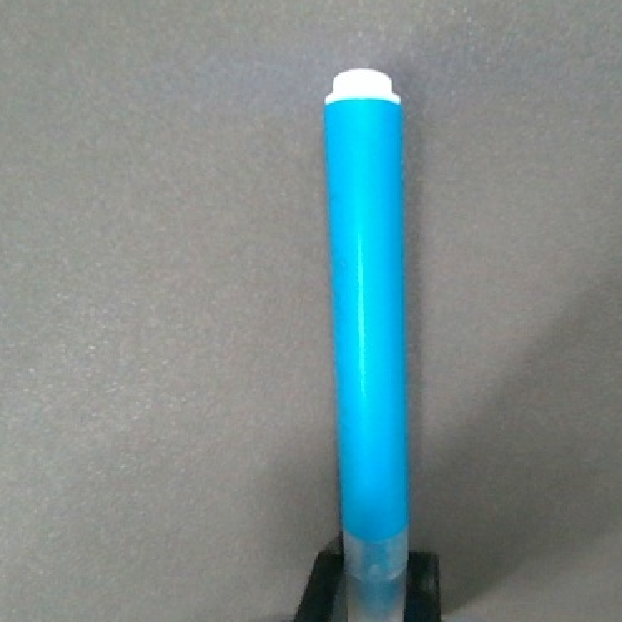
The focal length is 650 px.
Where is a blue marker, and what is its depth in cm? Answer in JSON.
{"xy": [361, 112], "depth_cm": 11.9}
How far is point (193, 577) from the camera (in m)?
0.156
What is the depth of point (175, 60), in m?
0.132
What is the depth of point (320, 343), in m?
0.146
